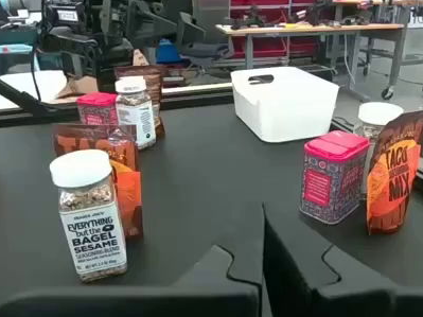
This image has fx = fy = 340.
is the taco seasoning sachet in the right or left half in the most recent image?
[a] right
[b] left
a
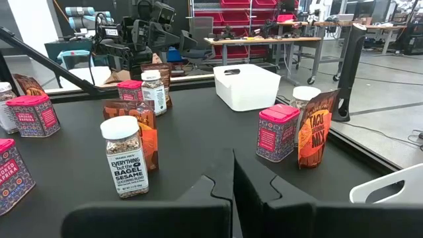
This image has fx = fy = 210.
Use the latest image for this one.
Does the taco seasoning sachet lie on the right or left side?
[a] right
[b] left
a
